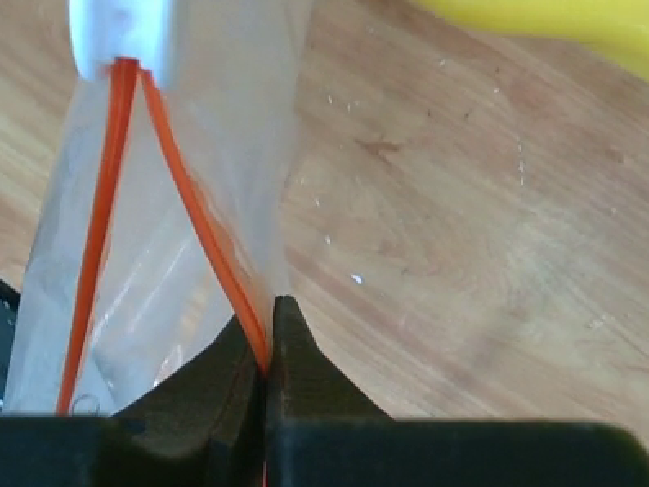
### farther from camera: the spot at pixel (x=314, y=375) than the spot at pixel (x=12, y=232)?
no

### Which has the larger distance to the camera, the spot at pixel (x=455, y=133) or the spot at pixel (x=247, y=352)?
spot at pixel (x=455, y=133)

### I'd like the distance from the camera to the spot at pixel (x=370, y=301). [mm] Number only.
348

